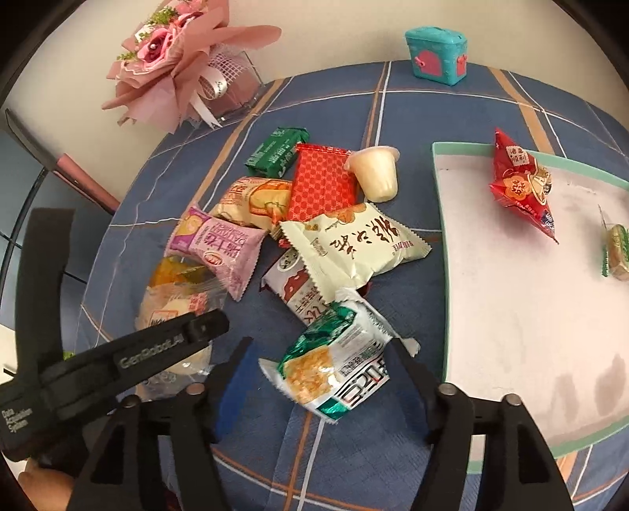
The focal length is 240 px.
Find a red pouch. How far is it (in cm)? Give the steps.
Location: (324, 187)
Endpoints: (293, 181), (357, 190)
Apparent size = sqrt((357 - 293)^2 + (190 - 181)^2) = 65 px
Real size: about 5.4 cm
Depth = focal length * real size / apparent size = 240 * 5.4 / 65 = 19.9 cm
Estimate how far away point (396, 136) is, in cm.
21.1
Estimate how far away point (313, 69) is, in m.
0.355
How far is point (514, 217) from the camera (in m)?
0.140
